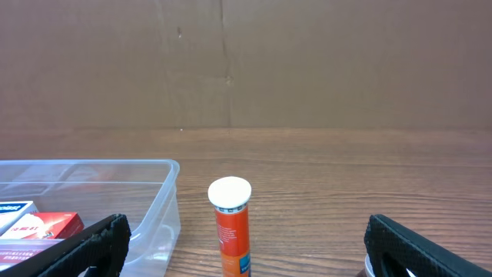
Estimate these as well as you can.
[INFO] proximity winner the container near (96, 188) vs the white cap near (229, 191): The white cap.
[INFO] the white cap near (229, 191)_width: 3 centimetres.
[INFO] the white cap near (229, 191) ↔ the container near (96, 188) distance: 24 centimetres.
